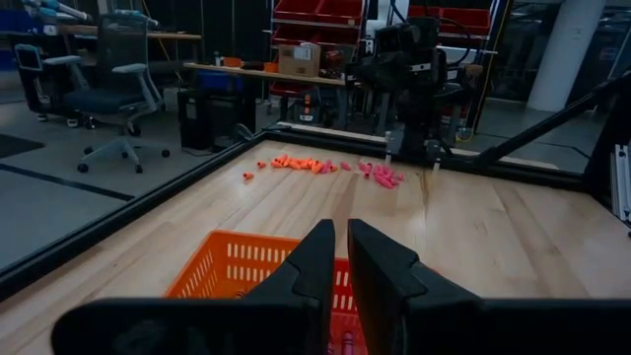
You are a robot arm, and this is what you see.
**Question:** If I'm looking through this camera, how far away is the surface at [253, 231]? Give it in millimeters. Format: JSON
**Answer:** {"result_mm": 437}

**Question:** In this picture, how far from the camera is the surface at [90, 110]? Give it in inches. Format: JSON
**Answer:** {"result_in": 91.8}

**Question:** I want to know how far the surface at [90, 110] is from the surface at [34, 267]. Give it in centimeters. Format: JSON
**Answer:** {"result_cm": 252.3}

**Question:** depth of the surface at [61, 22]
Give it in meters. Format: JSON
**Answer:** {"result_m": 3.123}

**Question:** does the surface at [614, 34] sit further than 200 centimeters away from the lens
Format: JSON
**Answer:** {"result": true}

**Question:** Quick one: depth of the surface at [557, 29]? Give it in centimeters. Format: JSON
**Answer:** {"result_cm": 443.7}

